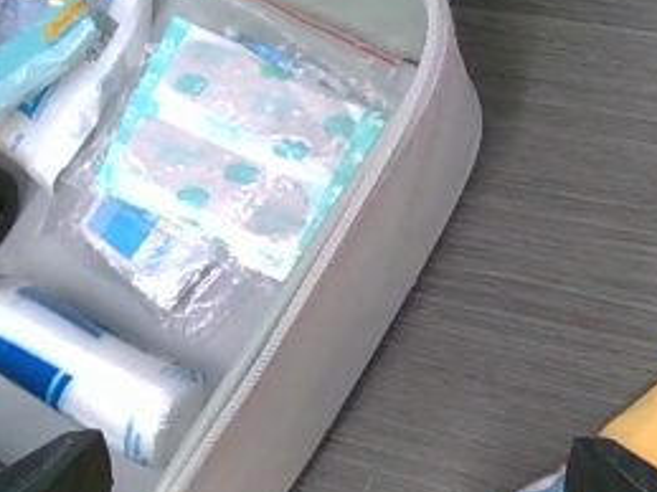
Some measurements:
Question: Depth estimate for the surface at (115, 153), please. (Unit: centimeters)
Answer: 36.6 centimetres

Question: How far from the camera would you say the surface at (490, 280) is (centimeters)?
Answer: 34.4 centimetres

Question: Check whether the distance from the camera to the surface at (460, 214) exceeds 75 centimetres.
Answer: no

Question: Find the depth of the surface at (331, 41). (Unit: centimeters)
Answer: 36.7 centimetres

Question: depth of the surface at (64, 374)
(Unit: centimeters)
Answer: 33.1 centimetres

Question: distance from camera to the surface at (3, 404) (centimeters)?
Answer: 37.0 centimetres

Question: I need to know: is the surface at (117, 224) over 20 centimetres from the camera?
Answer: yes

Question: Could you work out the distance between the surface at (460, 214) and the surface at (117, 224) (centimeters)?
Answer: 12.4 centimetres

